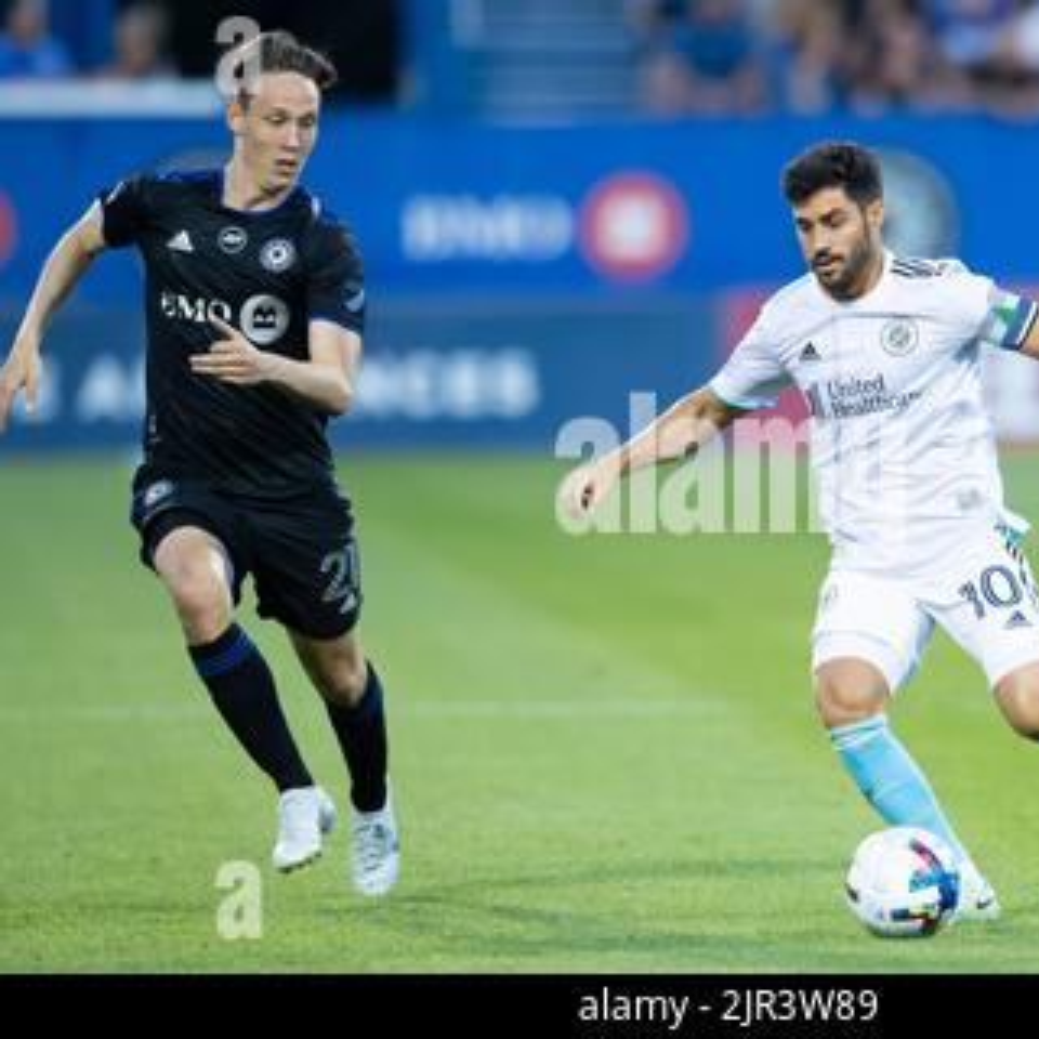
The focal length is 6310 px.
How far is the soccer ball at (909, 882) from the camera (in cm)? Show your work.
Edge pixels: (844, 882), (960, 882)
Actual span ≈ 29.7 cm
Apparent span = 960 − 844 = 116 px
Distance = focal length × actual span ÷ apparent span = 6310 × 29.7 ÷ 116 = 1615.6 cm
